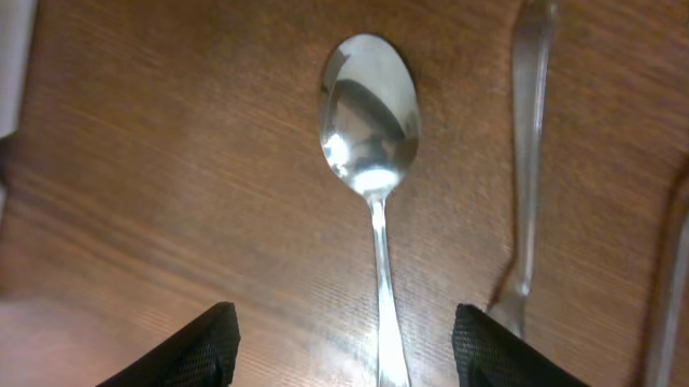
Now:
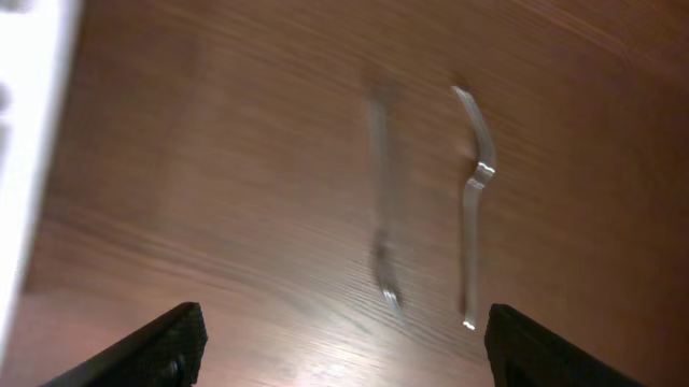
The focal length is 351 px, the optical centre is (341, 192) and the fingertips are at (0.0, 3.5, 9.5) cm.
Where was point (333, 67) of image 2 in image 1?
out of view
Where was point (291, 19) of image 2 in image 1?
out of view
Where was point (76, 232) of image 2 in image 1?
[60, 223]
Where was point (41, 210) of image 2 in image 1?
[12, 186]
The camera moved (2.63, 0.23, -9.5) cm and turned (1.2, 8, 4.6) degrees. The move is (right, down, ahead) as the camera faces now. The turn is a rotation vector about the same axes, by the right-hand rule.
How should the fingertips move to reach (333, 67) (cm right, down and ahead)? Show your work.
In image 1: out of view, so can't triangulate
Estimated depth ≈ 24.2 cm
Right of the camera = (x - centre x) · depth / focal length = (333 - 341) · 24.2 / 351 = -0.6 cm
Down from the camera = (y - centre y) · depth / focal length = (67 - 192) · 24.2 / 351 = -8.6 cm
From the fingertips = (right, down, depth) - fingertips = (-0.6, -8.6, 24.2) - (0.0, 3.5, 9.5) = (-0.6, -12.1, 14.7) cm
Would closing now pinch that exact spot? no
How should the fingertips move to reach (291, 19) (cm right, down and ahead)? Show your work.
In image 1: out of view, so can't triangulate
Estimated depth ≈ 23.3 cm
Right of the camera = (x - centre x) · depth / focal length = (291 - 341) · 23.3 / 351 = -3.3 cm
Down from the camera = (y - centre y) · depth / focal length = (19 - 192) · 23.3 / 351 = -11.5 cm
From the fingertips = (right, down, depth) - fingertips = (-3.3, -11.5, 23.3) - (0.0, 3.5, 9.5) = (-3.3, -15.0, 13.8) cm
Would closing now pinch that exact spot? no
